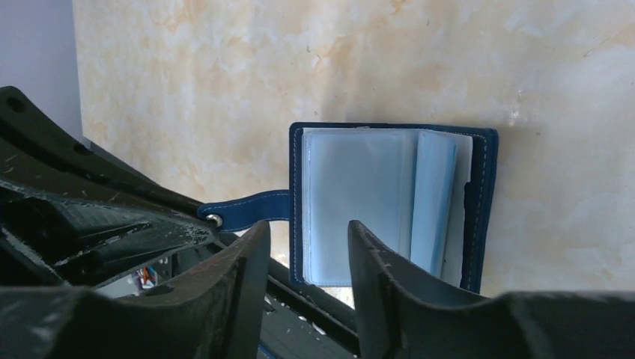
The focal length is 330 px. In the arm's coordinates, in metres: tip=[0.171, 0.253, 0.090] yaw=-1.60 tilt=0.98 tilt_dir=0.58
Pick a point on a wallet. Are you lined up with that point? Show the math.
Wallet: at (400, 176)
Spot straight below the gripper: (354, 213)
Error right in the picture ~ 0.017 m
Error up in the picture ~ 0.021 m
Picture right, in the arm's axes = (cos(yaw), sin(yaw)) = (cos(-1.60), sin(-1.60)) = (-0.029, -1.000)
Picture up, in the arm's axes = (-sin(yaw), cos(yaw)) = (1.000, -0.029)
Move = error right * picture right + error up * picture up = 0.017 * (-0.029, -1.000) + 0.021 * (1.000, -0.029) = (0.021, -0.018) m
Goal = tip + move = (0.171, 0.253) + (0.021, -0.018) = (0.192, 0.235) m
Length of the move = sqrt(0.021**2 + (-0.018)**2) = 0.028 m
Lined up (within 0.02 m)? 0.028 >= 0.02, so no
